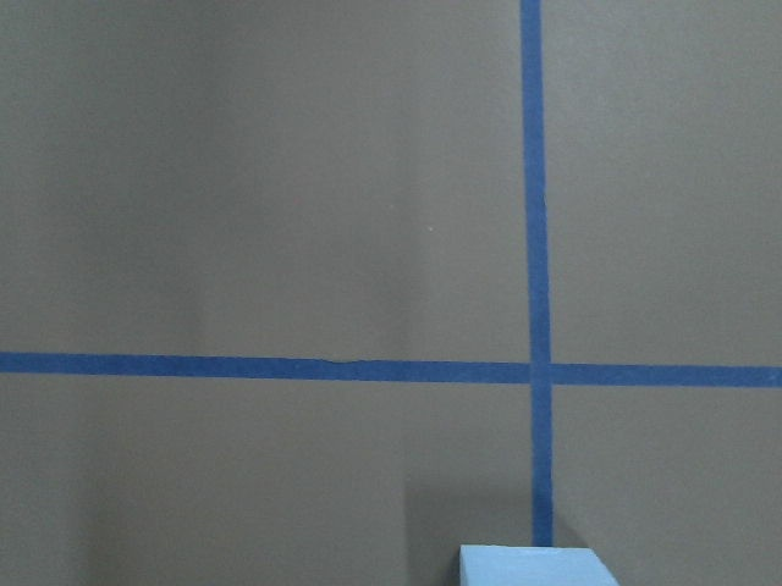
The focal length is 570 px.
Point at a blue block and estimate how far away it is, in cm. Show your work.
Position in the image: (486, 564)
Opposite edges: (461, 565), (602, 565)
Size in the image = 602 − 461 = 141 px
Actual size ≈ 6.2 cm
Depth = focal length × actual size ÷ size in the image = 570 × 6.2 ÷ 141 = 25.1 cm
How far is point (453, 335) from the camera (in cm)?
26.7
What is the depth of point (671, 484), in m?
0.26
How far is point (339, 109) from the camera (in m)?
0.27
